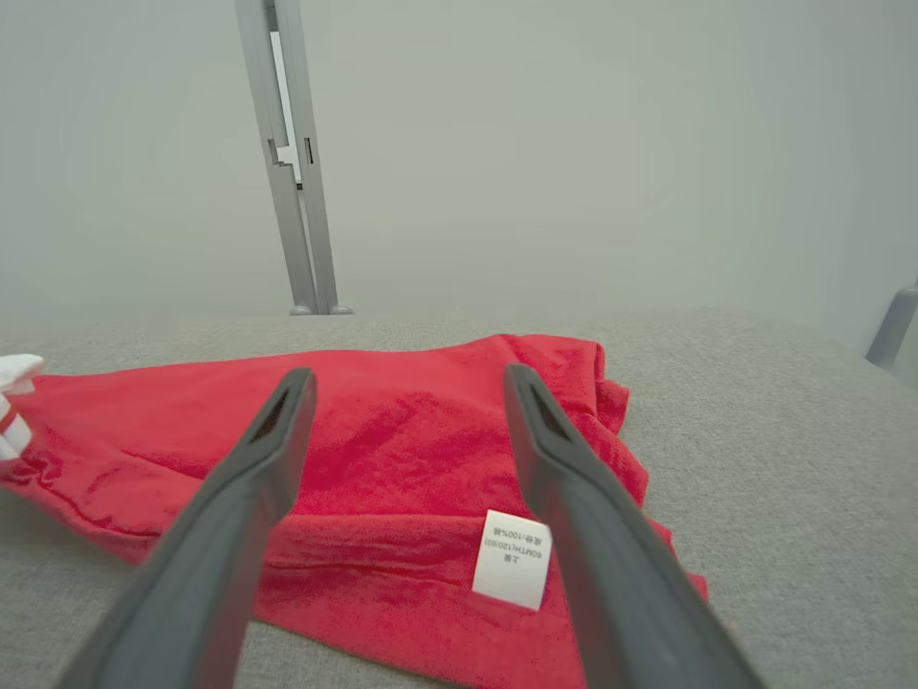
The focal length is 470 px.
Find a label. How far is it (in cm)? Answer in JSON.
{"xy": [513, 560], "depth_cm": 18.4}
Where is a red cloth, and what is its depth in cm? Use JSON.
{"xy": [393, 450], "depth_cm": 23.7}
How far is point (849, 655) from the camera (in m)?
0.174
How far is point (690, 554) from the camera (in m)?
0.215
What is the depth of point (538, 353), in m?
0.309
